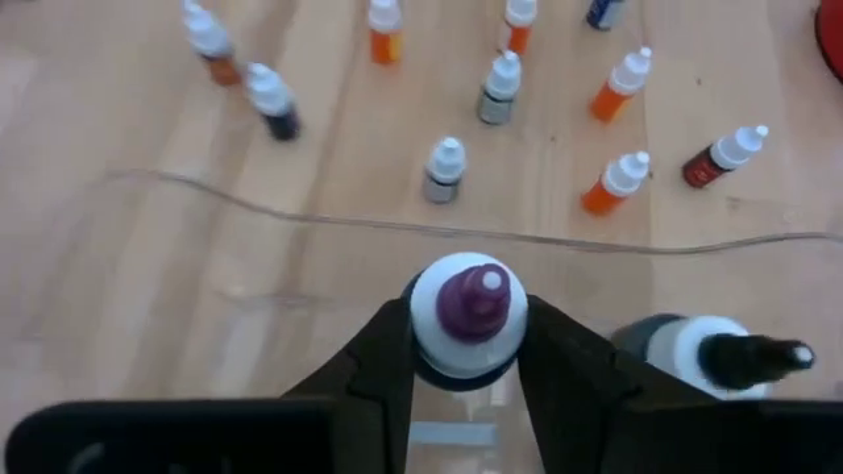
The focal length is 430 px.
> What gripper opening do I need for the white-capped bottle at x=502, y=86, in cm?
About 1.8 cm.
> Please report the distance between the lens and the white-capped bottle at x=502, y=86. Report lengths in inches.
About 8.9 in.
